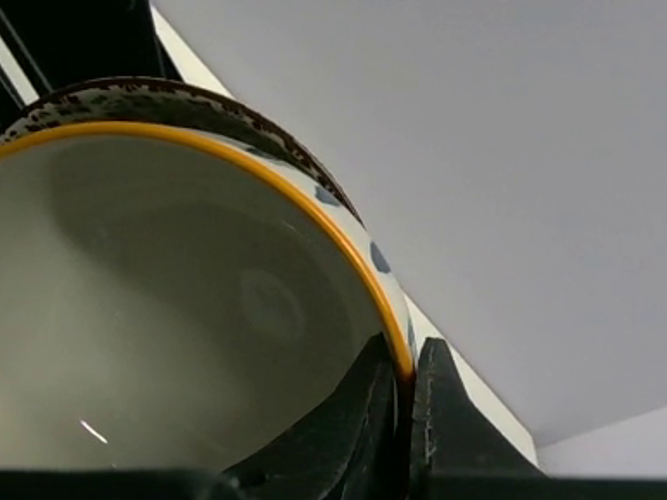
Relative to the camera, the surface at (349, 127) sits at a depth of 20.0 inches.
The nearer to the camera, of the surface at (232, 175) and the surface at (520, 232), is the surface at (232, 175).
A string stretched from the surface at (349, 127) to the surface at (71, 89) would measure 13.7 inches.
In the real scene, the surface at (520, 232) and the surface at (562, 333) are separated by 6.6 inches, point to point.
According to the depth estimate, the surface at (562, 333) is 27.3 inches from the camera.
